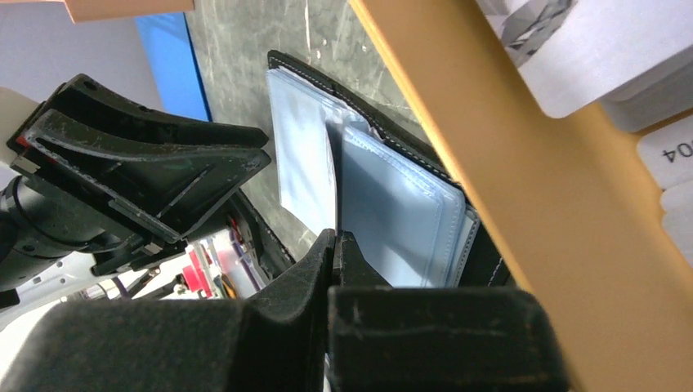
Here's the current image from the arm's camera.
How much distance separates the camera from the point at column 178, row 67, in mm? around 416 mm
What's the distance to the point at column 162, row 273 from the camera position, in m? around 1.380 m
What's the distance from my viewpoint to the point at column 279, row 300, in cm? around 7.6 cm
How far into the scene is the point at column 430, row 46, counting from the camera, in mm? around 63 mm
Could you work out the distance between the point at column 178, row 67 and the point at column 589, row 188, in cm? around 45.5 cm
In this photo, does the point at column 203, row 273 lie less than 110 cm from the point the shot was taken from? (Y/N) N
